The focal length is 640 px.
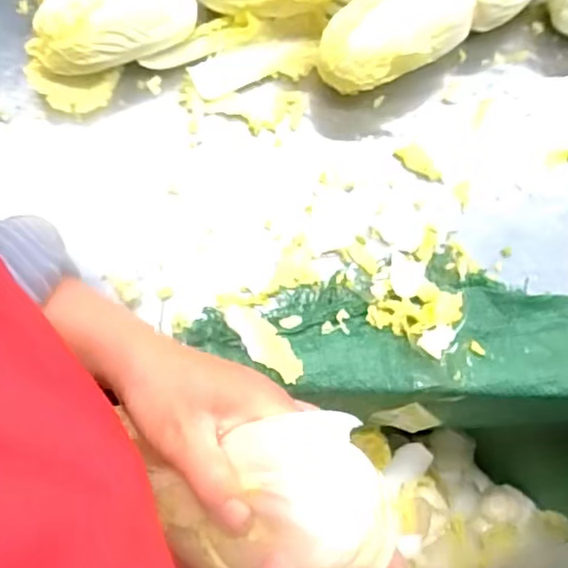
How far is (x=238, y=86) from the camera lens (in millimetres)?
559

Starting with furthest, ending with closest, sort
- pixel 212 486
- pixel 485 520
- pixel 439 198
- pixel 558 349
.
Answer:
pixel 485 520 → pixel 439 198 → pixel 558 349 → pixel 212 486

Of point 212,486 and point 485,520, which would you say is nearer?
point 212,486

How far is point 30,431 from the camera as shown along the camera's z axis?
191 millimetres

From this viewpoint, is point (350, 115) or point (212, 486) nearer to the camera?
point (212, 486)

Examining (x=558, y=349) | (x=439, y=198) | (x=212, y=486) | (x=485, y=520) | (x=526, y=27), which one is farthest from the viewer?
(x=485, y=520)

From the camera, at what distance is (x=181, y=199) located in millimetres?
522

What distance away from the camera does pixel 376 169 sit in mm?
543

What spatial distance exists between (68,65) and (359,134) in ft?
0.80

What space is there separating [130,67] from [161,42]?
33mm

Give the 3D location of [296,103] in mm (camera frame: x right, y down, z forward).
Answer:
(10, -152, 558)

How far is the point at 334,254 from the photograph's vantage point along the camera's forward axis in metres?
0.50

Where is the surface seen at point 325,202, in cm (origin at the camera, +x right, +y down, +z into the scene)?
(3.3, -6.5, 52.8)

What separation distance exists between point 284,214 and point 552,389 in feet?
0.78

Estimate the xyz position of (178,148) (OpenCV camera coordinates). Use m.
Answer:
(-0.088, -0.112, 0.537)

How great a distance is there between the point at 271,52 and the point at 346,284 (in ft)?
0.73

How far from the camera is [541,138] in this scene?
1.867 ft

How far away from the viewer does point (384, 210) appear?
527 mm

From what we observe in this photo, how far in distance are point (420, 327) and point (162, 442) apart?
0.750ft

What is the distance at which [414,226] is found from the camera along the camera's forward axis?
52.4 centimetres

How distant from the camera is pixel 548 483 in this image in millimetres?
683

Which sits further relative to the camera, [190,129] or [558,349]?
[190,129]

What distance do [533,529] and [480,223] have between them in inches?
14.92
